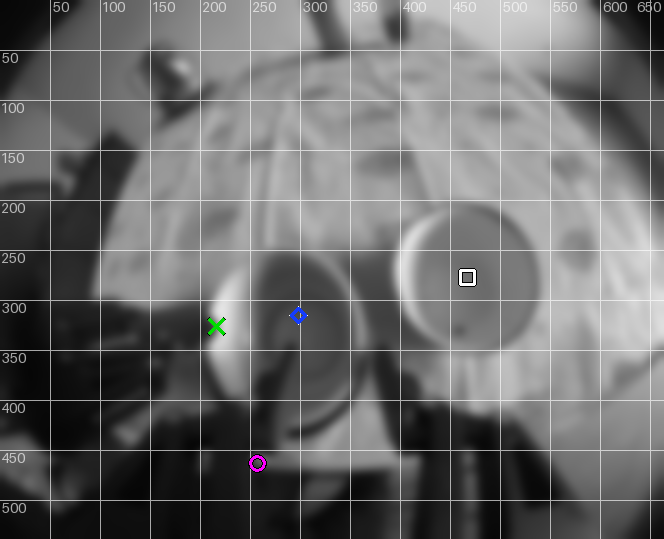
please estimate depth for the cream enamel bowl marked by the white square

Approximately 19.1 centimeters.

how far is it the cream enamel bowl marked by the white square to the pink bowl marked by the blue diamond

Just about 14.2 centimeters.

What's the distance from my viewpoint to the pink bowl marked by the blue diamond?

Maybe 20.1 centimeters.

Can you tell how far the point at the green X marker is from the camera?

Looks like 16.3 centimeters.

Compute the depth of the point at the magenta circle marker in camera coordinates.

That's 18.9 centimeters.

